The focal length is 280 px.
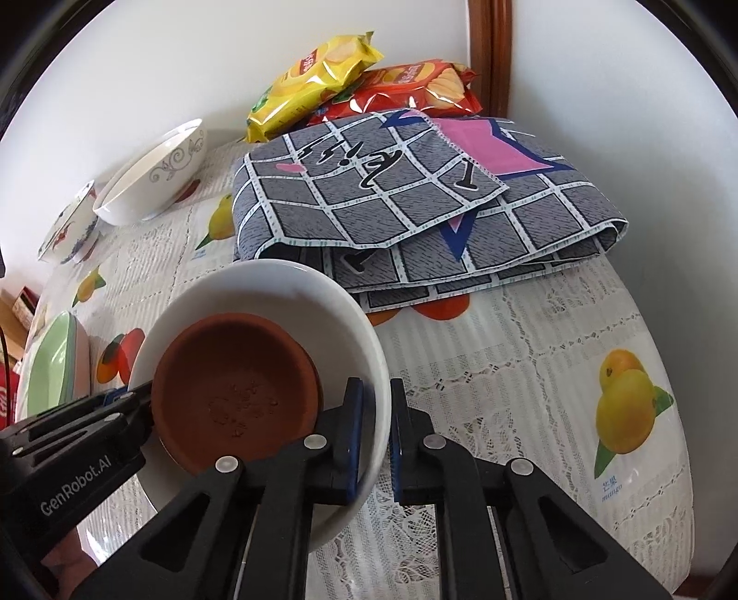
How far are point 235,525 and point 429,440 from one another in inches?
2.30

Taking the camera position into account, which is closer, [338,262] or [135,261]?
[338,262]

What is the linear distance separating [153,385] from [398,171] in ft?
0.660

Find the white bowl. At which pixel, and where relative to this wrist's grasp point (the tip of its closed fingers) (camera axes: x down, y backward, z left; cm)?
(276,286), offset (-4.9, 0.9, 4.5)

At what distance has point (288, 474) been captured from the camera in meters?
0.061

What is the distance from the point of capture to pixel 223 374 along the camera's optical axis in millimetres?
116

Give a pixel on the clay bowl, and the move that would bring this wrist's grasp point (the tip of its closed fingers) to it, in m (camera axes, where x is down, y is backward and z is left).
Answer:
(235, 397), offset (0.001, 0.014, 0.065)

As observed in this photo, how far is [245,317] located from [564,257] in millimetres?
184

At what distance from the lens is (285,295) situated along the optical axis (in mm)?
121

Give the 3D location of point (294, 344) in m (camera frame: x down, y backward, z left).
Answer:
(0.012, -0.112, 0.032)

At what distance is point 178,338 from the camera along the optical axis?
4.16 inches

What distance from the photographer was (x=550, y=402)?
0.126 meters

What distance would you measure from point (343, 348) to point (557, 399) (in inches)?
4.61

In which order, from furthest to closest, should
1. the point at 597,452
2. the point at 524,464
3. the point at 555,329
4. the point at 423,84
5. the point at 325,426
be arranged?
1. the point at 423,84
2. the point at 555,329
3. the point at 597,452
4. the point at 325,426
5. the point at 524,464

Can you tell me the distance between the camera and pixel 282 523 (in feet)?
0.150

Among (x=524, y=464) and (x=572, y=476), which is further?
(x=572, y=476)

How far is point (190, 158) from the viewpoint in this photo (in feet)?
0.810

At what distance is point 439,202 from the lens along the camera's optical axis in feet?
0.540

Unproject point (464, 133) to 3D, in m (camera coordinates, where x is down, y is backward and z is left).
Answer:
(-0.146, -0.187, -0.072)
